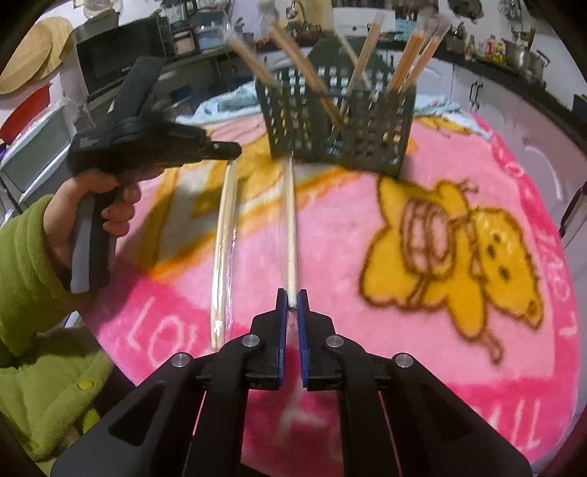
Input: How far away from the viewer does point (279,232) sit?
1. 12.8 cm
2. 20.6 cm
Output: 2
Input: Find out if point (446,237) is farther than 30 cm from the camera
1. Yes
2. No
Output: 2
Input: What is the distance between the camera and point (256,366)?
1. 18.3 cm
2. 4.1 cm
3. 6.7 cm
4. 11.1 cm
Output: 3
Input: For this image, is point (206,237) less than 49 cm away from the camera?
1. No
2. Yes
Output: 2
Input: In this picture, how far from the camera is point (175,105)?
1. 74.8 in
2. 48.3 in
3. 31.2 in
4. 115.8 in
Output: 3
